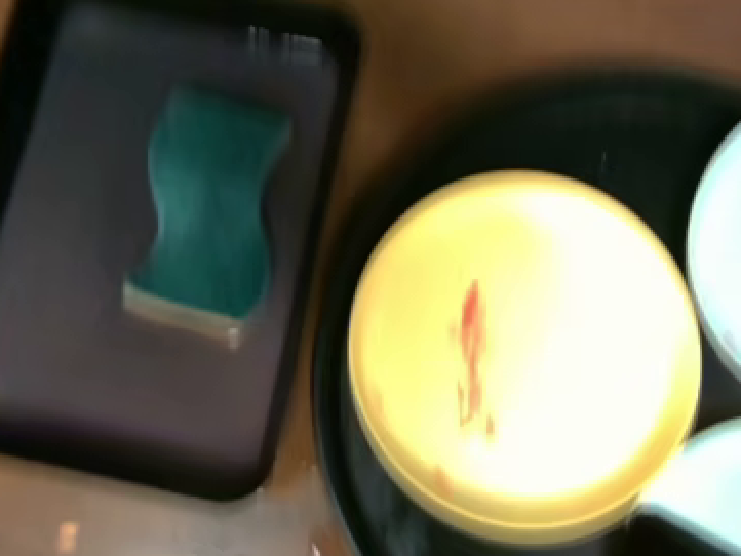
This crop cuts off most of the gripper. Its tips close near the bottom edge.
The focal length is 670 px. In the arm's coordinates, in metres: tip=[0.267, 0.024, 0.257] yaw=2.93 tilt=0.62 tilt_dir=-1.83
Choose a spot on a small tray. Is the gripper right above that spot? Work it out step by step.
Small tray: at (50, 378)
Where the gripper would land: (276, 445)
Gap right in the picture: about -0.124 m
Gap up in the picture: about 0.035 m
Picture right, in the arm's axes = (cos(yaw), sin(yaw)) = (cos(2.93), sin(2.93)) = (-0.978, 0.210)
Picture up, in the arm's axes = (-sin(yaw), cos(yaw)) = (-0.210, -0.978)
Move = gap right * picture right + gap up * picture up = -0.124 * (-0.978, 0.210) + 0.035 * (-0.210, -0.978) = (0.114, -0.060) m
Target = tip + move = (0.267, 0.024) + (0.114, -0.060) = (0.381, -0.036) m
Distance to move = sqrt(0.114^2 + (-0.060)^2) = 0.129 m
Lined up (within 0.02 m)? 0.129 >= 0.02, so no
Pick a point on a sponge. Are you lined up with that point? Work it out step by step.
Sponge: at (196, 290)
Where the gripper would land: (276, 445)
Gap right in the picture: about -0.043 m
Gap up in the picture: about 0.079 m
Picture right, in the arm's axes = (cos(yaw), sin(yaw)) = (cos(2.93), sin(2.93)) = (-0.978, 0.210)
Picture up, in the arm's axes = (-sin(yaw), cos(yaw)) = (-0.210, -0.978)
Move = gap right * picture right + gap up * picture up = -0.043 * (-0.978, 0.210) + 0.079 * (-0.210, -0.978) = (0.025, -0.086) m
Target = tip + move = (0.267, 0.024) + (0.025, -0.086) = (0.292, -0.062) m
Distance to move = sqrt(0.025^2 + (-0.086)^2) = 0.090 m
Lined up (within 0.02 m)? 0.090 >= 0.02, so no
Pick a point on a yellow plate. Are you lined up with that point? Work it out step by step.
Yellow plate: at (524, 335)
Where the gripper would land: (276, 445)
Gap right in the picture: about 0.134 m
Gap up in the picture: about 0.060 m
Picture right, in the arm's axes = (cos(yaw), sin(yaw)) = (cos(2.93), sin(2.93)) = (-0.978, 0.210)
Picture up, in the arm's axes = (-sin(yaw), cos(yaw)) = (-0.210, -0.978)
Move = gap right * picture right + gap up * picture up = 0.134 * (-0.978, 0.210) + 0.060 * (-0.210, -0.978) = (-0.144, -0.031) m
Target = tip + move = (0.267, 0.024) + (-0.144, -0.031) = (0.123, -0.007) m
Distance to move = sqrt((-0.144)^2 + (-0.031)^2) = 0.147 m
Lined up (within 0.02 m)? 0.147 >= 0.02, so no
